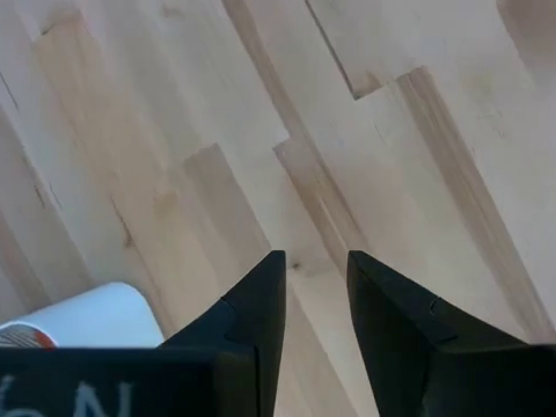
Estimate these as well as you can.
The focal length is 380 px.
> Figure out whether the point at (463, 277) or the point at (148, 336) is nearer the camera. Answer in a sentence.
Measured from the camera, the closer of the point at (148, 336) and the point at (463, 277) is the point at (463, 277).
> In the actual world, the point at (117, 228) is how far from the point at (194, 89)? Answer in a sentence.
distance from the point at (117, 228) to the point at (194, 89) is roughly 11.1 centimeters
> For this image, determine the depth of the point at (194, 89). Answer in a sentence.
Along the camera's viewing axis, the point at (194, 89) is 24.3 centimeters out.
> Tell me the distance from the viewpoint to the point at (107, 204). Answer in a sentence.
The point at (107, 204) appears at a camera distance of 26.8 centimeters.
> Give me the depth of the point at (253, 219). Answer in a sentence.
Looking through the camera, the point at (253, 219) is about 24.6 centimeters away.
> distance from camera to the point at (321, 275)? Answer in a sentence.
From the lens, the point at (321, 275) is about 24.0 centimeters away.
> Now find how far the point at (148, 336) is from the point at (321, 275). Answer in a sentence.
The direct distance between the point at (321, 275) and the point at (148, 336) works out to 12.4 centimeters.
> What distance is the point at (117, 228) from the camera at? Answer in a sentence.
From where the picture was taken, the point at (117, 228) is about 26.9 centimeters away.
